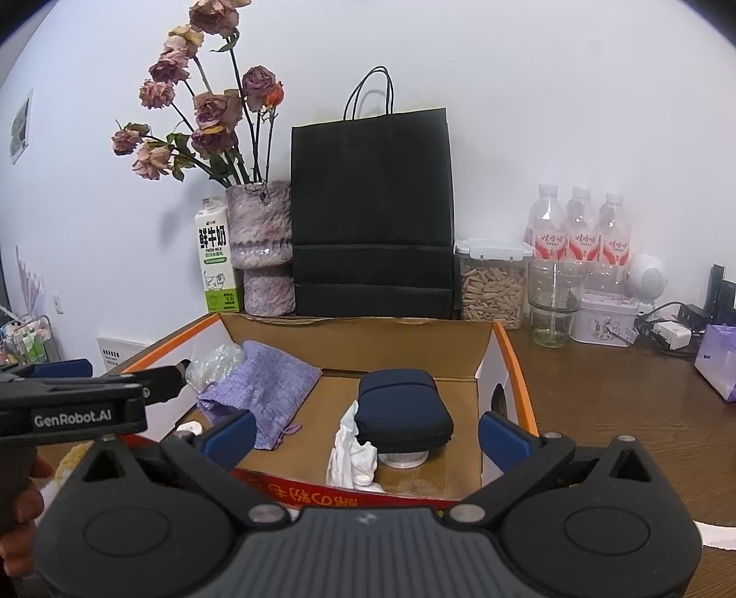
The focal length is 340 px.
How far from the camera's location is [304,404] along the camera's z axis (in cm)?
34.0

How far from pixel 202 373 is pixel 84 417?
0.703ft

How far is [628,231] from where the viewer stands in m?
0.434

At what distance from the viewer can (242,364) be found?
32.0 cm

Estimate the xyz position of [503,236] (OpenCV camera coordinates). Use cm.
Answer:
(23.3, -16.7, 54.6)

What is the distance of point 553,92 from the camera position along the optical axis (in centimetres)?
41.4

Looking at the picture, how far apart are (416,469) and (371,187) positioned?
39.4cm

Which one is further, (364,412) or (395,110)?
(395,110)

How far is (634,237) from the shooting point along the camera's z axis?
45.9cm

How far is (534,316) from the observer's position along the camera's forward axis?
0.452 meters

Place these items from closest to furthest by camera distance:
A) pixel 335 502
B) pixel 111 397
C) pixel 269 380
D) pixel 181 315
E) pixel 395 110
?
pixel 111 397, pixel 335 502, pixel 269 380, pixel 395 110, pixel 181 315

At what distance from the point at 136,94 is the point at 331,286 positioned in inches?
33.35

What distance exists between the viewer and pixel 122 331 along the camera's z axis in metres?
0.959

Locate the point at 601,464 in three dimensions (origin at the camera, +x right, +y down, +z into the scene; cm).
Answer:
(5.8, 3.3, 6.6)

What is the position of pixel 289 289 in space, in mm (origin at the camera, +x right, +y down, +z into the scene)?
(-144, -78, 610)

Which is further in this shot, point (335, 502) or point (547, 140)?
point (547, 140)

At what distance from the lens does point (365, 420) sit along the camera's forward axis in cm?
24.0

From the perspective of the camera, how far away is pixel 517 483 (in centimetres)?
6.5

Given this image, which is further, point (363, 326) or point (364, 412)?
point (363, 326)

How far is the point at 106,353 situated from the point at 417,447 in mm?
1317

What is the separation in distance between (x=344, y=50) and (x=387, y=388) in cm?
61.3

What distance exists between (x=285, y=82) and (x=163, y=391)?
64.8cm

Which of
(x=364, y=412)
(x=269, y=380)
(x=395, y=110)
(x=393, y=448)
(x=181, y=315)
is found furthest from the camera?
(x=181, y=315)
